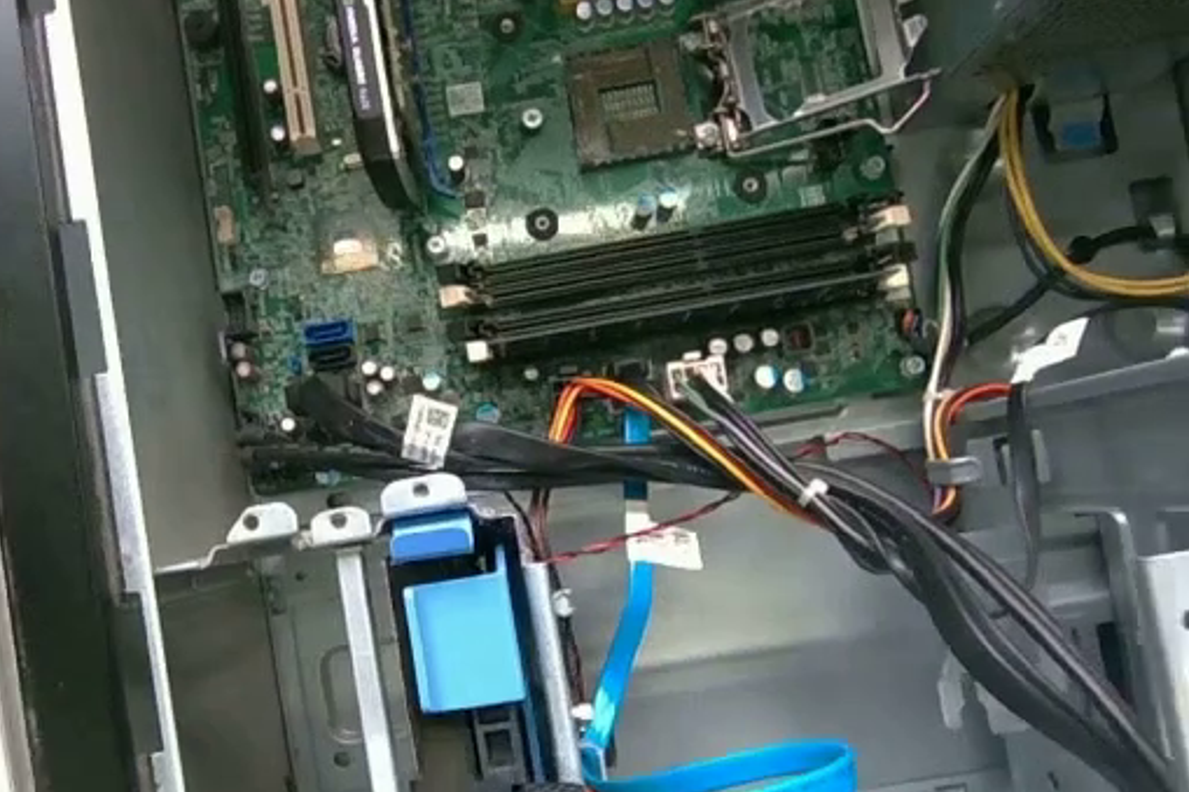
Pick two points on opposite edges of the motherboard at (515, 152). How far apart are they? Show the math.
Real span ≈ 23.9 cm
Edge pixels: (206, 173), (884, 127)
Span in the image = √((884 − 206)² + (173 − 127)²) = 680 px
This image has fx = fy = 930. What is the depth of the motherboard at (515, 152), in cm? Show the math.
Depth = focal length × real span ÷ span in the image = 930 × 23.9 ÷ 680 = 32.7 cm
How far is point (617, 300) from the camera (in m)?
0.318
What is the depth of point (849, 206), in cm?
31.7
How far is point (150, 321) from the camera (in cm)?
26.1
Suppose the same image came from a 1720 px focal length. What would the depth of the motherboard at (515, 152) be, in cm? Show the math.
Depth = focal length × real span ÷ span in the image = 1720 × 23.9 ÷ 680 = 60.5 cm
